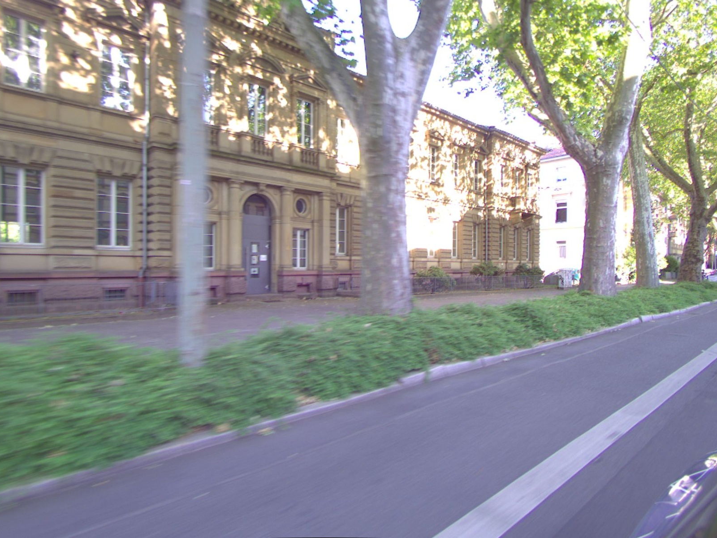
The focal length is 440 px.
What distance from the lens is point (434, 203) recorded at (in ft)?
86.6

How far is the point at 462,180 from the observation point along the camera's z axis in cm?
2867

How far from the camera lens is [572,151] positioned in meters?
14.1

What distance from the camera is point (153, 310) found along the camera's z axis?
43.3 feet

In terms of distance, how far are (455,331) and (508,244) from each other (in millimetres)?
27003

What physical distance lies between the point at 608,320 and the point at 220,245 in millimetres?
12258

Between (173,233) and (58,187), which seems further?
(173,233)

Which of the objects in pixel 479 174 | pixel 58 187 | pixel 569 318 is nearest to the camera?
pixel 569 318

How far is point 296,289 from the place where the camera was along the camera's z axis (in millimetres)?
18674

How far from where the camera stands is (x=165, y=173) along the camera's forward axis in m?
14.3

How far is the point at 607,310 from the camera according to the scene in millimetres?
12199

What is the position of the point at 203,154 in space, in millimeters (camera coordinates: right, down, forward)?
(-1573, -1112, 4398)

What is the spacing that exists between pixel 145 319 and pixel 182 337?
9.56 feet

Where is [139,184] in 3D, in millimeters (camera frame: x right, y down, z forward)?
(-7288, -2719, 14268)

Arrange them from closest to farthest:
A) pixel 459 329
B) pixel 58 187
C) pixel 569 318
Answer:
pixel 459 329, pixel 569 318, pixel 58 187

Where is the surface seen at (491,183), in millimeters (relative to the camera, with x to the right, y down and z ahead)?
(8894, -5522, 30595)

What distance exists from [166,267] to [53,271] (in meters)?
3.20

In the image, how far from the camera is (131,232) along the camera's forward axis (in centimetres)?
1421

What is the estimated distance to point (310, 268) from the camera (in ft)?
61.3

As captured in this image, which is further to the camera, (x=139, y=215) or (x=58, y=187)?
(x=139, y=215)

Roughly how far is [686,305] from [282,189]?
1575 cm

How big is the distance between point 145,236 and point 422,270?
13.1m

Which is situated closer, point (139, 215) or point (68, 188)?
point (68, 188)
